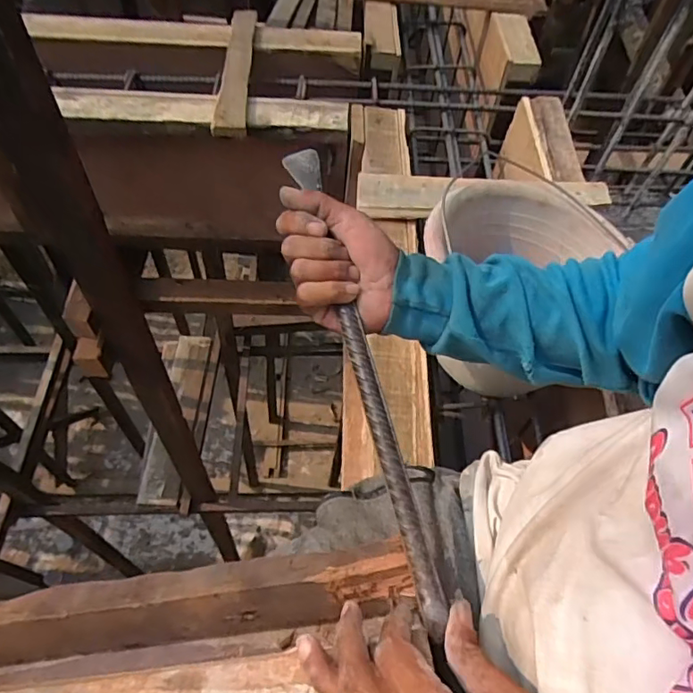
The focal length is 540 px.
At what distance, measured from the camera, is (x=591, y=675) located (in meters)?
0.286

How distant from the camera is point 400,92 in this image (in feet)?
3.398

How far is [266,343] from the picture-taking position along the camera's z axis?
2.530 metres

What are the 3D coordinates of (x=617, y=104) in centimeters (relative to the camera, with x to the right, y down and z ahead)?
(52.0, -46.4, 103.1)

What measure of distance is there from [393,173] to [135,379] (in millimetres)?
801

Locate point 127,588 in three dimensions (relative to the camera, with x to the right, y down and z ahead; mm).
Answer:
(-152, 168, 374)

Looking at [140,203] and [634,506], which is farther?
[140,203]

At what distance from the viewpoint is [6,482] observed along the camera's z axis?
5.839 feet

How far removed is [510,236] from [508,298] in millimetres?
316

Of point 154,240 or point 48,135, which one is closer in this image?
point 48,135

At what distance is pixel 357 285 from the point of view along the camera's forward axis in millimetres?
409

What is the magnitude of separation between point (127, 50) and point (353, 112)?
478mm

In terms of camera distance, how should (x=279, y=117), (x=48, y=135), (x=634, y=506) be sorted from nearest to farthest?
(x=634, y=506), (x=48, y=135), (x=279, y=117)

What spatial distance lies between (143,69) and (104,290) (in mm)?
436

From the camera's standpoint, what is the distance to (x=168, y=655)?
38.6 cm

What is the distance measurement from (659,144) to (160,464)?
72.51 inches

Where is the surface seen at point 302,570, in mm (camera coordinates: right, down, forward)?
(-30, 151, 364)

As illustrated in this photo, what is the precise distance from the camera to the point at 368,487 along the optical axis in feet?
1.617

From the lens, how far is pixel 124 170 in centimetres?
101.4

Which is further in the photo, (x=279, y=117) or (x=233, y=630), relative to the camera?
(x=279, y=117)

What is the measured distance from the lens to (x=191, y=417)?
2.203m

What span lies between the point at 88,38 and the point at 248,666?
1118mm

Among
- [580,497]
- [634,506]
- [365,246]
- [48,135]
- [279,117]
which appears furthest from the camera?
[279,117]
